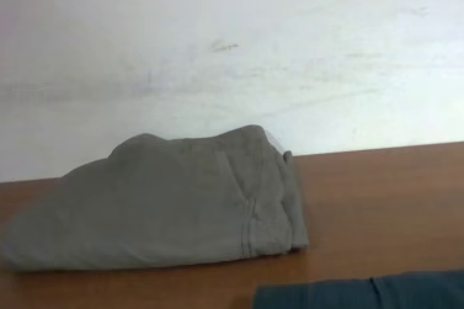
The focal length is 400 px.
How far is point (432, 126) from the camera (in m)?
0.63
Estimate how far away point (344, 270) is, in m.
0.39
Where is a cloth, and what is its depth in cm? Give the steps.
Position in the image: (185, 201)
Endpoints: (21, 211), (298, 188)
Size in pixels = √((298 - 21)² + (211 - 188)²) = 278 px
Real size ≈ 31.4 cm
Depth = focal length · real size / size in pixels = 400 · 31.4 / 278 = 45.2 cm
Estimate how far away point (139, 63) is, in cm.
55.5
